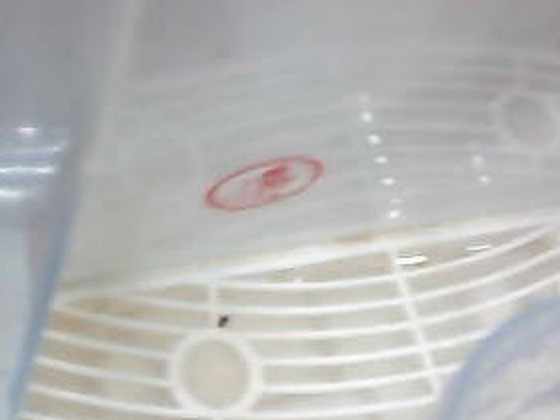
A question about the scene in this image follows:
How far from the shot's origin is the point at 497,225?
0.266 m

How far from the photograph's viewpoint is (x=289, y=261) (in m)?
0.246

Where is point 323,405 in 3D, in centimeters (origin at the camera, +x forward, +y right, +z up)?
(23.8, 1.1, -5.1)

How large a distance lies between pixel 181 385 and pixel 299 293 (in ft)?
0.138

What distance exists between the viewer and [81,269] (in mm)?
208

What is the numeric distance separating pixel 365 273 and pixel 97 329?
0.252 feet

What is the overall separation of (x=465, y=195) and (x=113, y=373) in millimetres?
100

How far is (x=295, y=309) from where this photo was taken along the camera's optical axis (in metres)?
0.245

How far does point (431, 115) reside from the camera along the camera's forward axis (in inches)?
7.20

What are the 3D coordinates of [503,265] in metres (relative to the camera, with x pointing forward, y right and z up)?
(0.269, 0.064, -0.016)

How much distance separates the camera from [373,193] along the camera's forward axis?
8.62 inches

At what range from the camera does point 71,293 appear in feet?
0.733

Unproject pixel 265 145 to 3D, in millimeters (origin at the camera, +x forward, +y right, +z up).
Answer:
(172, -3, 12)

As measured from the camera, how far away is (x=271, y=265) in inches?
9.63

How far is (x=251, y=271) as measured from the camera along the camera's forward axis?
242 millimetres
